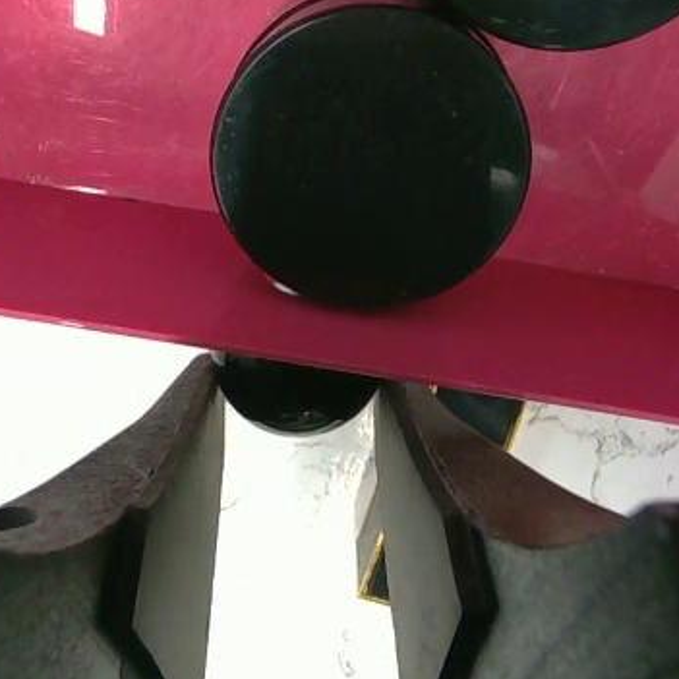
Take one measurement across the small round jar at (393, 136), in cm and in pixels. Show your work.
Actual span ~ 4.3 cm
Edges: (226, 220), (508, 79)
Span in pixels = sqrt((508 - 226)**2 + (220 - 79)**2) = 315 px
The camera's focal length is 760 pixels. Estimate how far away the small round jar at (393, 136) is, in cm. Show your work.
Distance from the camera = focal length * actual span / span in pixels = 760 * 4.3 / 315 = 10.4 cm
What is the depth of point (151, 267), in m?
0.123
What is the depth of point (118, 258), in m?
0.124
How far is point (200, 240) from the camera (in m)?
0.133
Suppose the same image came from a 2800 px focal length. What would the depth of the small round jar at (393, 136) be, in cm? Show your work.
Distance from the camera = focal length * actual span / span in pixels = 2800 * 4.3 / 315 = 38.2 cm
